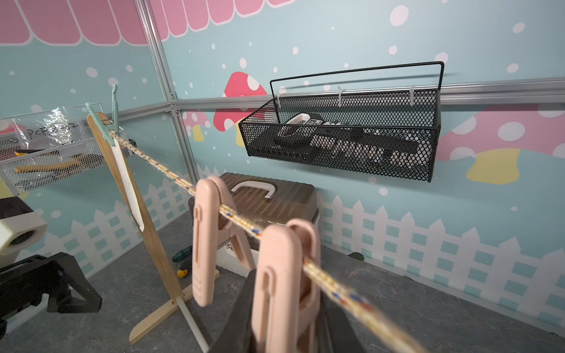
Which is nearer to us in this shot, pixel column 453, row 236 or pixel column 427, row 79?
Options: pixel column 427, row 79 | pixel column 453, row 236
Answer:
pixel column 427, row 79
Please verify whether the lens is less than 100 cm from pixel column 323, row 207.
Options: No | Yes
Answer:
Yes
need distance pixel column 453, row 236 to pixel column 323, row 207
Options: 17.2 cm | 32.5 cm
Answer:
32.5 cm
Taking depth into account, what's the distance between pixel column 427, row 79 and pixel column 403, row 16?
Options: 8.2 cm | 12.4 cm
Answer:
12.4 cm
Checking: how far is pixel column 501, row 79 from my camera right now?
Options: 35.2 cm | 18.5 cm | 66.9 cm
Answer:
35.2 cm
